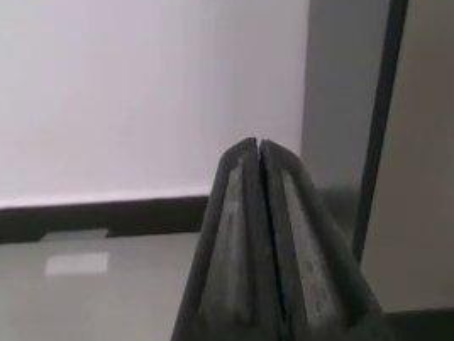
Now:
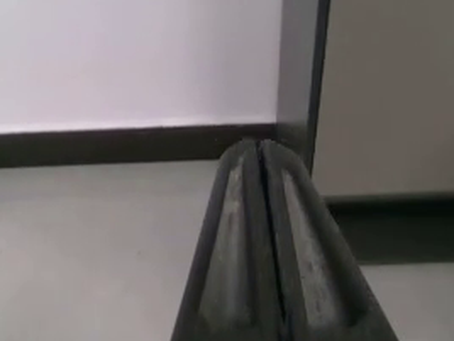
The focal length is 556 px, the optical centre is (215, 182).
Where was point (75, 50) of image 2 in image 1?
[56, 117]
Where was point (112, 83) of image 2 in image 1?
[103, 152]
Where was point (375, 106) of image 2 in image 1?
[441, 217]
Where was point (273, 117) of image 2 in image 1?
hidden
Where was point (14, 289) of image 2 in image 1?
out of view
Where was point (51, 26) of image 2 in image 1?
[26, 91]
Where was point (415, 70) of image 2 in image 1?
out of view
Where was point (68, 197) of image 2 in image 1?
[55, 285]
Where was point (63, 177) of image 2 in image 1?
[50, 257]
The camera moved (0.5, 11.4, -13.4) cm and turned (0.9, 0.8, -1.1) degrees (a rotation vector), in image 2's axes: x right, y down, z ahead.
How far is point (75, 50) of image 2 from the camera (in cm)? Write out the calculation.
Match in image 1: (56, 117)
Lens distortion: small
Without the rotation = (56, 117) rotated by (-0.9, -0.8, 1.1) degrees = (49, 122)
Shift in y = 122 - 50 = 72 px
Pixels from centre = 122 - 182 = -60 px
Depth = (focal length · move down - pixels from centre · move ahead) / shift = (556 · 11.4 - (-60) · (-13.4)) / 72 = (6338.4 - 804) / 72 = 5534.4 / 72 = 76.9 cm
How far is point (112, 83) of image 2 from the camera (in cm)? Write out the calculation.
Match in image 1: (103, 152)
Lens distortion: small
Without the rotation = (103, 152) rotated by (-0.9, -0.8, 1.1) degrees = (96, 158)
Shift in y = 158 - 83 = 75 px
Pixels from centre = 158 - 182 = -24 px
Depth = (focal length · move down - pixels from centre · move ahead) / shift = (556 · 11.4 - (-24) · (-13.4)) / 75 = (6338.4 - 321.6) / 75 = 6016.8 / 75 = 80.2 cm
